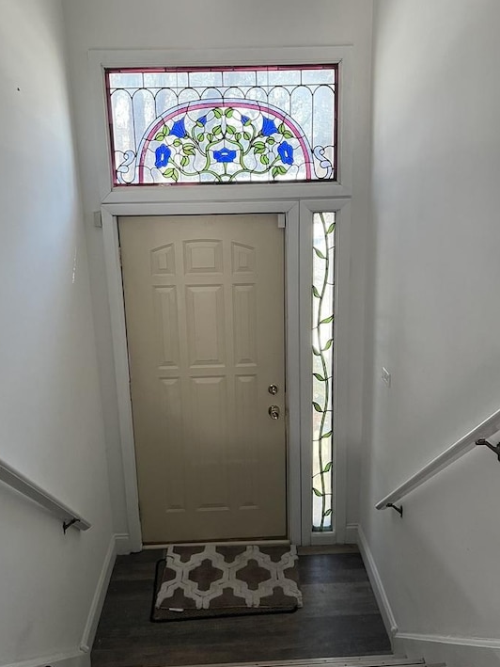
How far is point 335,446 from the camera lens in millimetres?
3356

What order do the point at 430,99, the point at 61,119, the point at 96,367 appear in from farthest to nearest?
the point at 96,367 > the point at 61,119 > the point at 430,99

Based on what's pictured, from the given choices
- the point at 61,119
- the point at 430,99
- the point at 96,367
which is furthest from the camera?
the point at 96,367

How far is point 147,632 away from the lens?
2.98 m

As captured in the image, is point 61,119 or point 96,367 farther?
point 96,367

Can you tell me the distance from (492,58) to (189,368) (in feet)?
7.29

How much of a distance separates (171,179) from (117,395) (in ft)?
4.13

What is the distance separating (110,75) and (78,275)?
3.33 feet

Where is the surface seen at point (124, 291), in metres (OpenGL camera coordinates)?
(-0.70, 0.24, -3.11)

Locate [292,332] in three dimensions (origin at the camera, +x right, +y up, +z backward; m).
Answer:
(0.24, 0.01, -3.15)

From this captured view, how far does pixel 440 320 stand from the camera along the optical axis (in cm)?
205

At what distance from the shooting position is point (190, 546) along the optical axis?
3.55 metres

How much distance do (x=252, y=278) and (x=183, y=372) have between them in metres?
0.68

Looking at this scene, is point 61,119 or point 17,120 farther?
point 61,119

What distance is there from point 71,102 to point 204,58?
687mm

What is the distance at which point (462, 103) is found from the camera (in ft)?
5.81

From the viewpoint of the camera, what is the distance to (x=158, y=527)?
3555 mm

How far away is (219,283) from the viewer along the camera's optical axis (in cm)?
313

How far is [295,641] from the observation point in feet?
9.53

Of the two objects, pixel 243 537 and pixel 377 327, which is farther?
pixel 243 537

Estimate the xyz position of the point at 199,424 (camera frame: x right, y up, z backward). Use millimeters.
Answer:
(-300, -542, -3369)

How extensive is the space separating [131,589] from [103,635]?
0.32 metres

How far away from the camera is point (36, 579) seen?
7.06 ft
